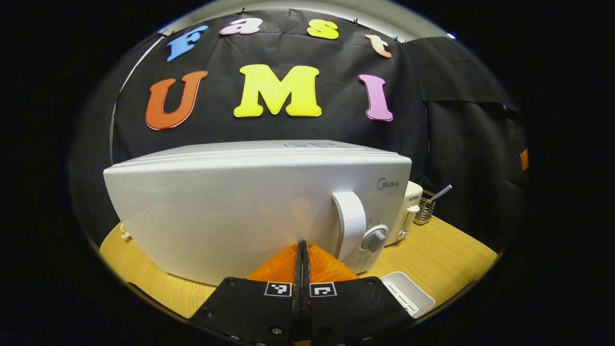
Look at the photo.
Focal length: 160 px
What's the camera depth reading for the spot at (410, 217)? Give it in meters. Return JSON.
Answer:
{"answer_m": 0.258}
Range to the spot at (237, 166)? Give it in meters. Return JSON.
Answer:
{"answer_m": 0.100}
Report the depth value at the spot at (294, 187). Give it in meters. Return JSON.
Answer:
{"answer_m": 0.114}
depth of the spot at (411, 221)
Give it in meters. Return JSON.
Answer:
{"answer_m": 0.266}
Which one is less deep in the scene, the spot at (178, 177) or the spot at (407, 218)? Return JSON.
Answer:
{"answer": "spot at (178, 177)"}
